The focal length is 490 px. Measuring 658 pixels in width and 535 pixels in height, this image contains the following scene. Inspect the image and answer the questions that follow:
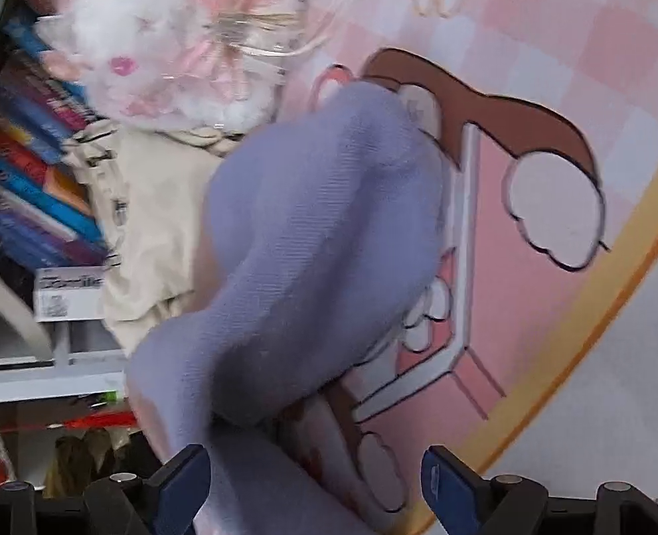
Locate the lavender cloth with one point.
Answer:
(322, 241)

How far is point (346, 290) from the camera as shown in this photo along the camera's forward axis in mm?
218

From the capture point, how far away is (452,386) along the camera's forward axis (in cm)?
19.6

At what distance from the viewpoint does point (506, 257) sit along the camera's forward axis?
0.566ft

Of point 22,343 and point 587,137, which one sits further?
point 22,343

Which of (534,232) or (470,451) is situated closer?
(534,232)

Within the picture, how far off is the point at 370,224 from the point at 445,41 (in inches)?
3.50

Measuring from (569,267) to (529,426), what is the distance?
5.8 centimetres

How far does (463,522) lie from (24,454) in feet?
3.263

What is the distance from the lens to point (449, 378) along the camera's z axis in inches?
7.81

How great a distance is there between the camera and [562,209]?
0.151m

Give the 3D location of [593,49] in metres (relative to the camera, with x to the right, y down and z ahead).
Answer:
(0.086, -0.074, 0.135)

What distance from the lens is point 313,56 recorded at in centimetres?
30.1

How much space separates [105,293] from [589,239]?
1.513 ft

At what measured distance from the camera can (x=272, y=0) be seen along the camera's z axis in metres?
0.290

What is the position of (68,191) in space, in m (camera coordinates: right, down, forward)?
(-0.270, -0.087, 0.465)

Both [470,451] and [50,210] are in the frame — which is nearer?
[470,451]

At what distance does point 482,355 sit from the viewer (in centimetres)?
18.2
